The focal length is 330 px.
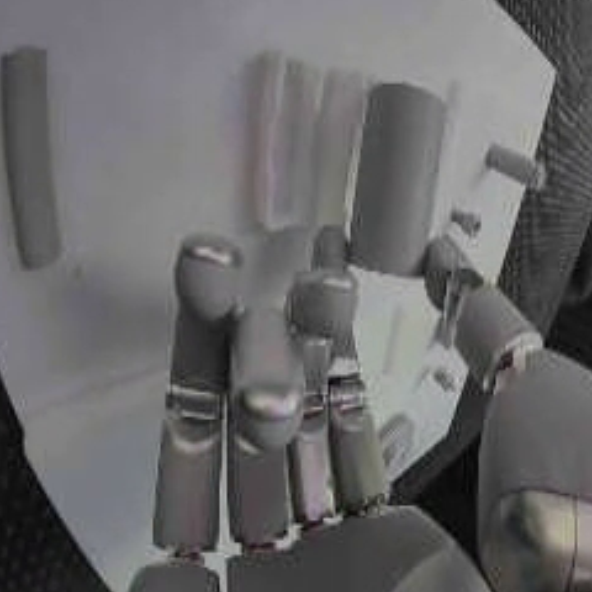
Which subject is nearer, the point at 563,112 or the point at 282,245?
the point at 282,245

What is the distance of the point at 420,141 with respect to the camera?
11.0 centimetres

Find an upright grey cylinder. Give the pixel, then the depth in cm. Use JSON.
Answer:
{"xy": [393, 171], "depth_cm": 11.4}

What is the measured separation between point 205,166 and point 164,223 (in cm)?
2.3

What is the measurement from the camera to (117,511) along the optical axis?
0.15 meters

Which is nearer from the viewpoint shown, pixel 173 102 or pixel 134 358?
pixel 173 102

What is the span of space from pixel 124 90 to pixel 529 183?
0.22 meters

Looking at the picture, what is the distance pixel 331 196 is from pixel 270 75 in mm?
55

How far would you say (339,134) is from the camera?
0.472ft

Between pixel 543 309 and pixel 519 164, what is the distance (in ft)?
1.49

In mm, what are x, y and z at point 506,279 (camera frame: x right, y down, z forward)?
(239, -17, 323)

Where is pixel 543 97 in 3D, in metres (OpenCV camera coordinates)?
(0.210, -0.151, 0.218)

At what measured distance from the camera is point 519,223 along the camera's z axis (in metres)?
0.29

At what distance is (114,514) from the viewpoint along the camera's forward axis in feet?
0.50

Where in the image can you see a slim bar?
[30,151]

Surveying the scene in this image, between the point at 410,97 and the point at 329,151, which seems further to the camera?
the point at 329,151

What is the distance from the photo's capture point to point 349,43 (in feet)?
0.42

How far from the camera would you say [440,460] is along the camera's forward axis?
442 mm

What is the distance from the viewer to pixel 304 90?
0.12 m
